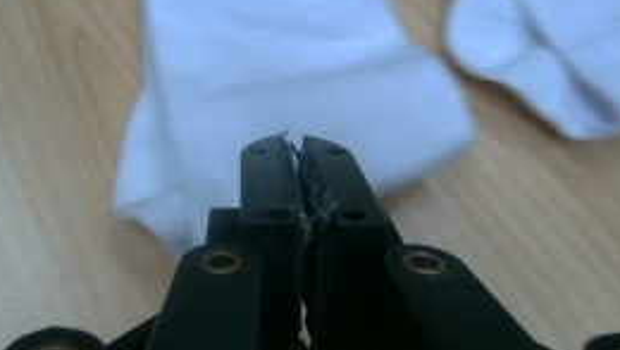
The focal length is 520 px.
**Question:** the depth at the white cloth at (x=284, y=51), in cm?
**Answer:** approx. 16.6 cm

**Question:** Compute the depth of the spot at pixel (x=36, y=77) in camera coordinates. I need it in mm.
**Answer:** approx. 155 mm

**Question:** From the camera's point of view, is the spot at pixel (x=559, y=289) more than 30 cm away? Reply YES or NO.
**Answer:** NO

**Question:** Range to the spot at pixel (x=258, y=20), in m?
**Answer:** approx. 0.169 m

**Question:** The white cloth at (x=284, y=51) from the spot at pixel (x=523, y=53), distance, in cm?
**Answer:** approx. 7.9 cm

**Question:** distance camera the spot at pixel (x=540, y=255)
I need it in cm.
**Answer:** approx. 16.4 cm

